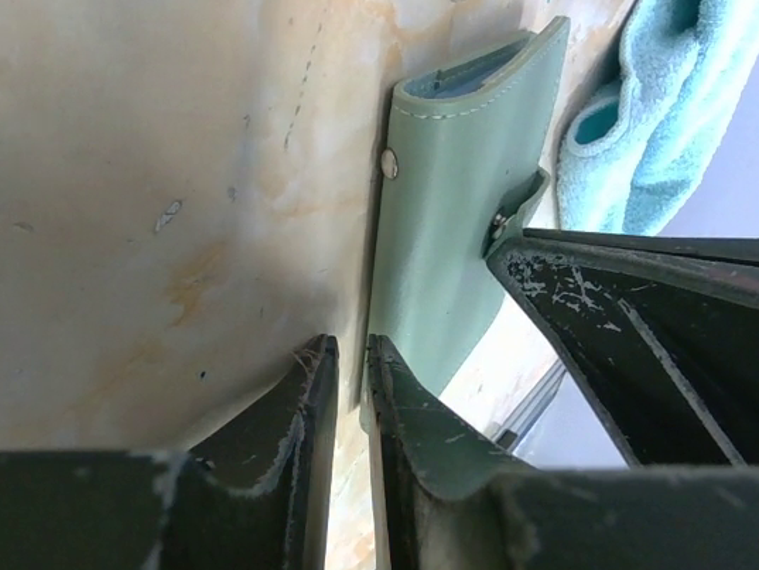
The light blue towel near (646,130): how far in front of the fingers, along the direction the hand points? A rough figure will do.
Around 0.13 meters
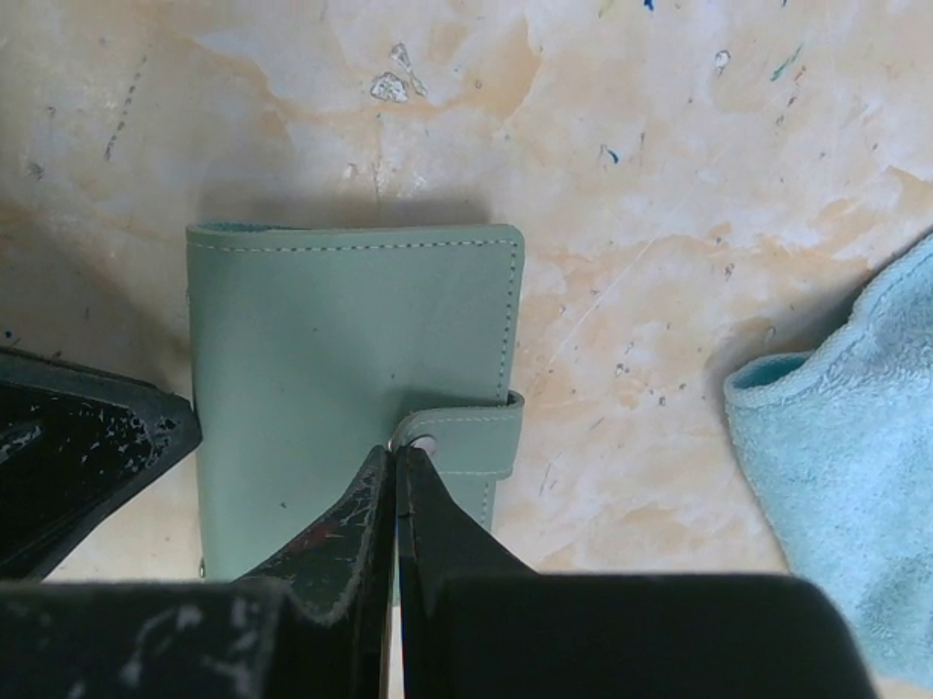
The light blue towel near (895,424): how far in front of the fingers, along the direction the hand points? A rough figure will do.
Around 0.03 meters
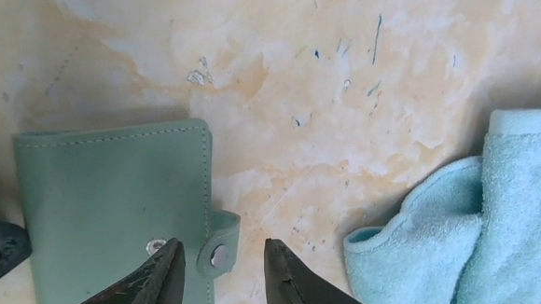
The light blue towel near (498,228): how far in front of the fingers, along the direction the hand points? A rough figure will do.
Around 0.07 meters
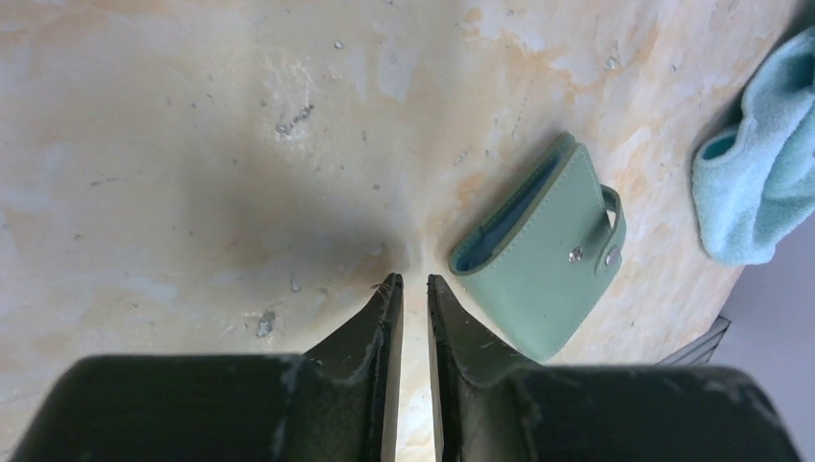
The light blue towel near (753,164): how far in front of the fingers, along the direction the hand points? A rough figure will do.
Around 0.13 meters
